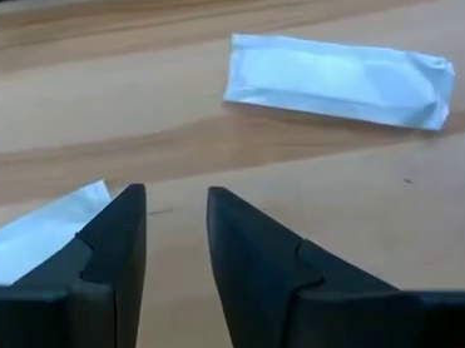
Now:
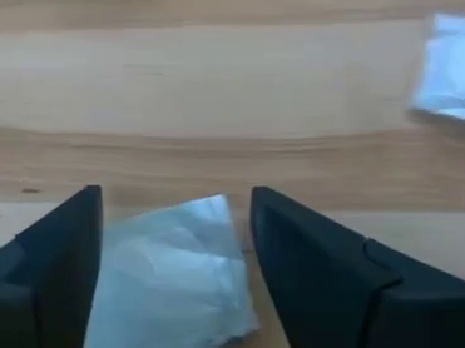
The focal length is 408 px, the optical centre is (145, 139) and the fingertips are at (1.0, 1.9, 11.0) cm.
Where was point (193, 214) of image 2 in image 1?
[85, 196]
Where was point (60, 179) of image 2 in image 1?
out of view
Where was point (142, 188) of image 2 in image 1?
[49, 185]
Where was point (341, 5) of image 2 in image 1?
[173, 35]
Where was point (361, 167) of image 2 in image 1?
[197, 145]
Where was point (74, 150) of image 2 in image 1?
out of view
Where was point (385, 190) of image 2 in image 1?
[213, 159]
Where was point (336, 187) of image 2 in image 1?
[181, 162]
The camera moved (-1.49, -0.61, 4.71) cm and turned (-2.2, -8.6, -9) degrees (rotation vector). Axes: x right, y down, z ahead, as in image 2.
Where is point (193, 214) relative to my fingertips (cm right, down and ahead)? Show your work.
Same point in image 1: (85, 196)
Lens distortion: small
Without the rotation = (85, 196) rotated by (2.2, 8.6, 9) degrees = (140, 174)
Parallax in x = 140 − 193 = -53 px
Pixels from centre = 140 − 145 = -5 px
Depth = (focal length × move right − pixels from centre × move ahead) ÷ parallax = (408 × (-1.49) − (-5) × 4.71) ÷ (-53) = (-607.92 − (-23.55)) ÷ (-53) = -584.37 ÷ (-53) = 11.0 cm
Right of the camera = (x − centre x) × depth ÷ focal length = (193 − 145) × 11.0 ÷ 408 = 1.3 cm
Down from the camera = (y − centre y) × depth ÷ focal length = (214 − 139) × 11.0 ÷ 408 = 2.0 cm
Offset = (right, down, depth) − fingertips = (1.3, 2.0, 11.0) − (1.0, 1.9, 11.0) = (0.3, 0.1, 0.0) cm
Would closing now pinch that exact spot? yes
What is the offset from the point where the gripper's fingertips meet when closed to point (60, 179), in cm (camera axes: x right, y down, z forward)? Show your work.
Same point in image 1: out of view, so can't triangulate
Estimated depth ≈ 12.1 cm
Right of the camera = (x − centre x) × depth ÷ focal length = (60 − 145) × 12.1 ÷ 408 = -2.5 cm
Down from the camera = (y − centre y) × depth ÷ focal length = (179 − 139) × 12.1 ÷ 408 = 1.2 cm
Offset = (right, down, depth) − fingertips = (-2.5, 1.2, 12.1) − (1.0, 1.9, 11.0) = (-3.5, -0.7, 1.1) cm
Would closing now pinch that exact spot? maybe
